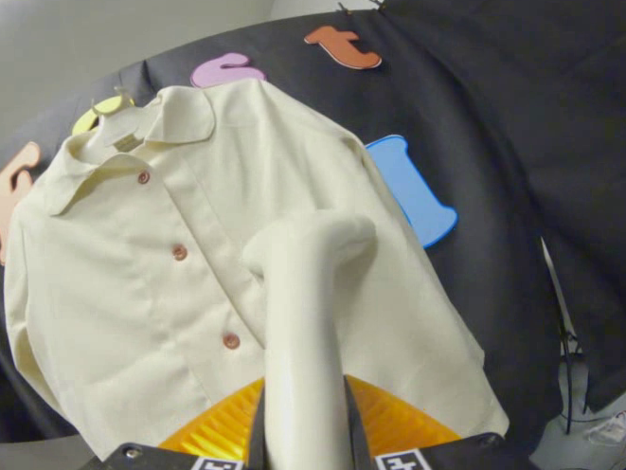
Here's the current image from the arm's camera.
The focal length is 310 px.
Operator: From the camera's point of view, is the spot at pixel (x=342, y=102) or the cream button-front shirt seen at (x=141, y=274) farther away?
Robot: the spot at pixel (x=342, y=102)
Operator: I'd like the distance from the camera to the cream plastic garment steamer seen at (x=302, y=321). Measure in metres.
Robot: 0.129 m
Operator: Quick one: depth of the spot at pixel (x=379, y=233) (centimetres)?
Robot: 26.4 cm
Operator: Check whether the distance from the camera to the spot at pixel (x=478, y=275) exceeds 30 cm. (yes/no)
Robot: yes
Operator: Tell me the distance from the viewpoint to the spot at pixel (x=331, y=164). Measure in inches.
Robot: 11.7 in
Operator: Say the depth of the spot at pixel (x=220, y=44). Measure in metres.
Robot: 0.826 m
